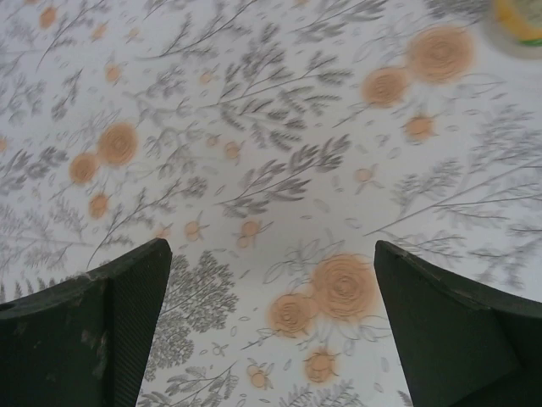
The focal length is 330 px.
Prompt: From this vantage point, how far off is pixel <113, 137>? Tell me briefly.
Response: Maybe 0.291 metres.

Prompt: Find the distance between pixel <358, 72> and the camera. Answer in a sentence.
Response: I'd estimate 0.239 metres.

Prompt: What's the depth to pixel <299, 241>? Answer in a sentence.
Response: Its depth is about 0.238 metres.

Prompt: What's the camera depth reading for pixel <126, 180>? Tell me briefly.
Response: 0.282 metres from the camera.

